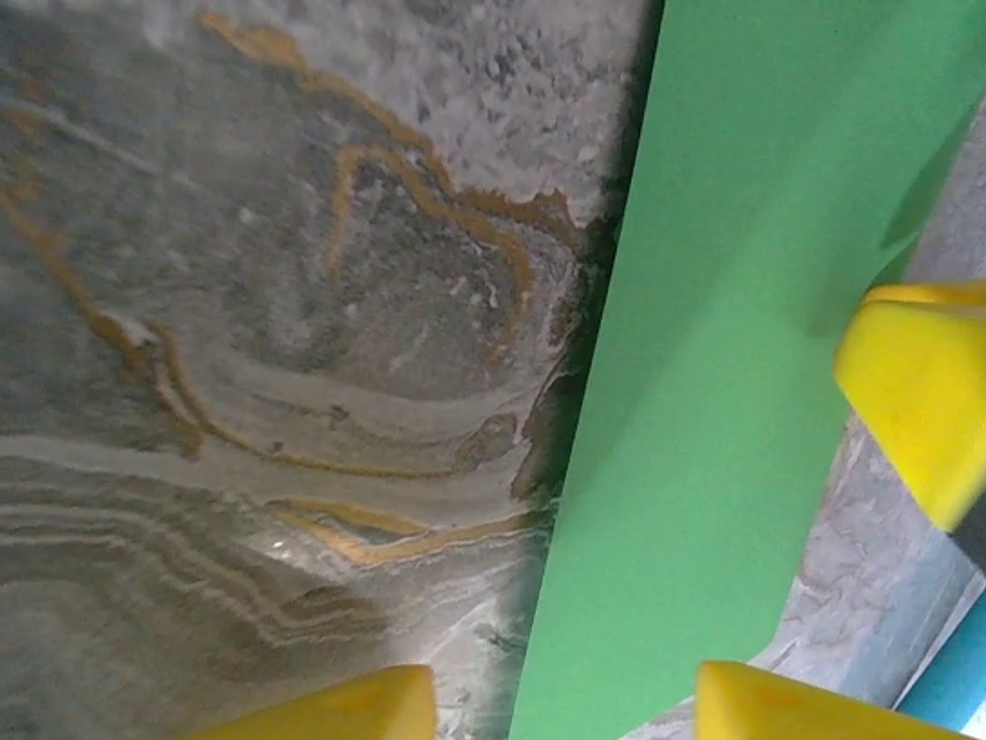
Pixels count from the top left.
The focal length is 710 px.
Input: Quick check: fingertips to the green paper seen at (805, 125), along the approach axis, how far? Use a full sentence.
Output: The axial distance from the jaws to the green paper is 1.9 in.
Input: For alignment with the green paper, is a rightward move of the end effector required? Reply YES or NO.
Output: YES
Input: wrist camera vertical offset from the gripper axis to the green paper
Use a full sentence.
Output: In the gripper frame, the vertical correction needed to align with the green paper is 2.7 in up.
